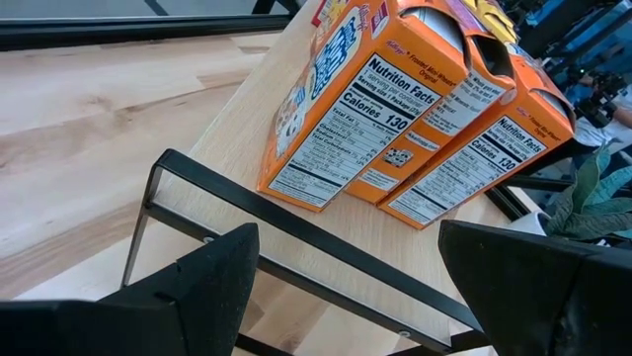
Determine whether the surface at (x=69, y=283) is positioned at a distance of less than 34 cm from the camera.
=> Yes.
Depth of the surface at (x=276, y=286) from the viewer, in centimeters?
=> 34.4
In this image, is the surface at (x=429, y=337) over 30 cm away from the camera?
=> No.
Is it the case that the surface at (x=359, y=196) is closer to the camera than the surface at (x=554, y=255)?
=> No.
The surface at (x=393, y=56) or the surface at (x=24, y=30), farther from camera?
=> surface at (x=24, y=30)
Please estimate how far the surface at (x=393, y=56) lies from the surface at (x=554, y=255). In centimeters, please.
=> 9.0
